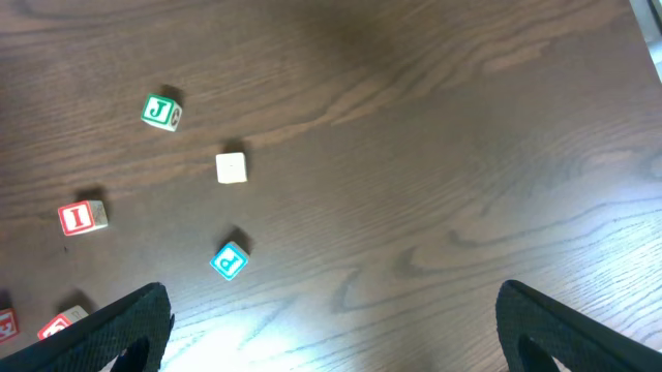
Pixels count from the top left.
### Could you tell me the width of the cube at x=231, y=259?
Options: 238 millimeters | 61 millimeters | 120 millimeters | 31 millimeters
31 millimeters

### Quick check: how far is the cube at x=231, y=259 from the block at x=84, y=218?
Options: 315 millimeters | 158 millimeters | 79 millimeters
158 millimeters

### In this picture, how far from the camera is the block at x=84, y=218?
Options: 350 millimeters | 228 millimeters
350 millimeters

